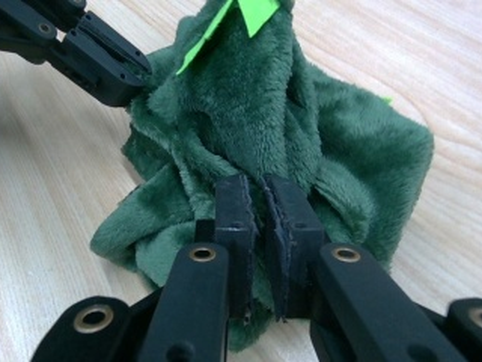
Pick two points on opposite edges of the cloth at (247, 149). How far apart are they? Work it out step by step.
Actual size ≈ 12.7 cm
Edge pixels: (132, 116), (415, 197)
Size in the image = √((415 − 132)² + (197 − 116)²) = 294 px
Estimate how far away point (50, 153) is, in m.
0.218
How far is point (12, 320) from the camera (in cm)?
16.1
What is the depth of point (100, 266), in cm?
17.0
